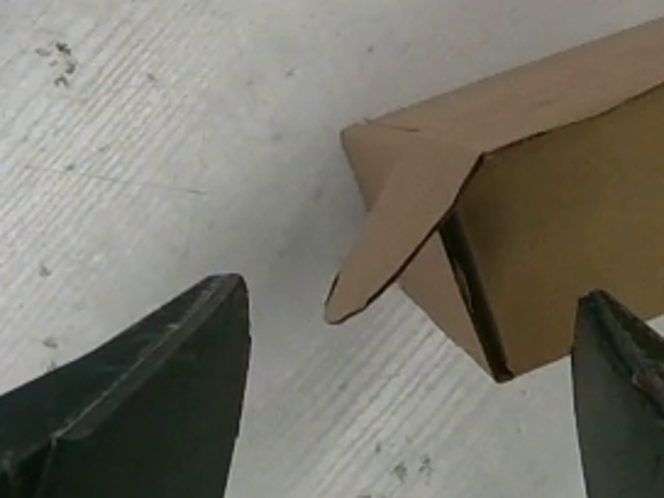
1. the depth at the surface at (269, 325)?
Looks like 274 millimeters.
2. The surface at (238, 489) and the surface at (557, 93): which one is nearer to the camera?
The surface at (557, 93).
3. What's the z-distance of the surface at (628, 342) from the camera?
Roughly 113 millimeters from the viewpoint.
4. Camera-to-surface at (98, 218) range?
Somewhere near 266 millimeters.
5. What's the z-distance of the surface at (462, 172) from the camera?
I'd estimate 156 millimeters.
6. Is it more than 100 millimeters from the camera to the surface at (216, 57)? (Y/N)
Y
